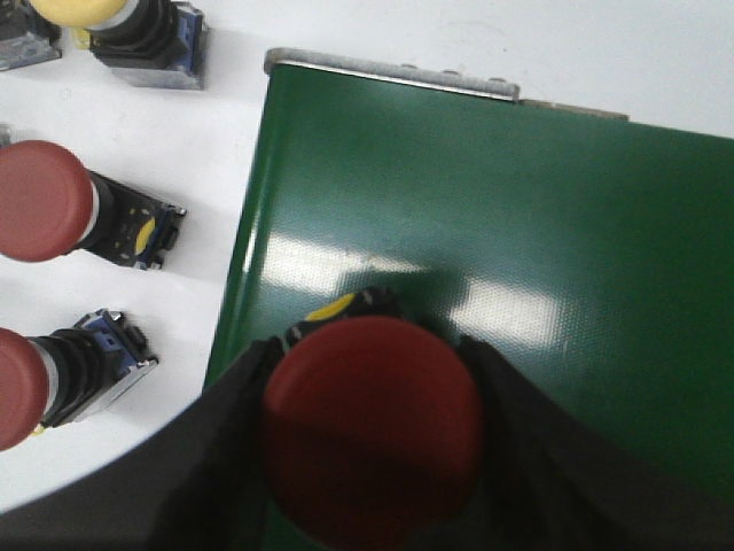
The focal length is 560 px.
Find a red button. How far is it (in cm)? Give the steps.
Location: (47, 200)
Opposite edges: (46, 142), (46, 260)
Apparent span = 260 - 142 = 118 px
Actual span ~ 3.6 cm
Distance from the camera = focal length * actual span / apparent span = 560 * 3.6 / 118 = 17.1 cm
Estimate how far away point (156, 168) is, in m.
0.252
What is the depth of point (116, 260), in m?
0.210
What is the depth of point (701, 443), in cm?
16.1
